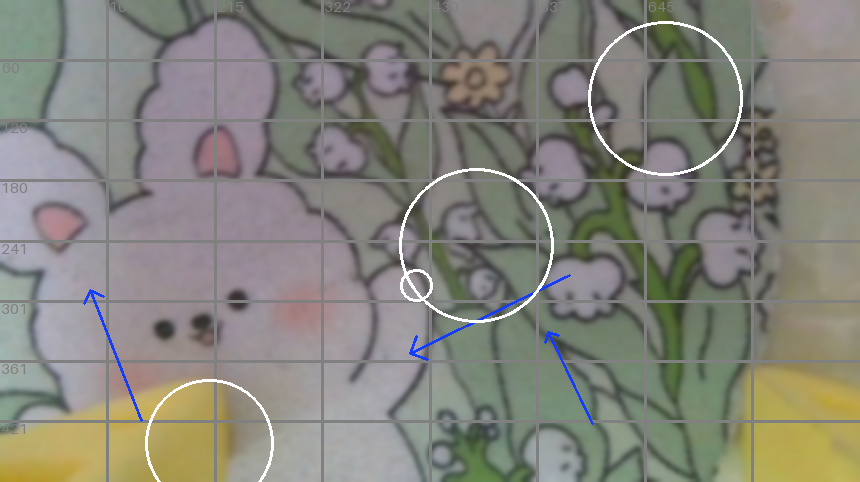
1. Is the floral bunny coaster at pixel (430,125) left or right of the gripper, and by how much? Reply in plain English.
It's 0.7 cm to the left.
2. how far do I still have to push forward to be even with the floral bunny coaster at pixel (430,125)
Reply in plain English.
Estimated 1.5 cm.
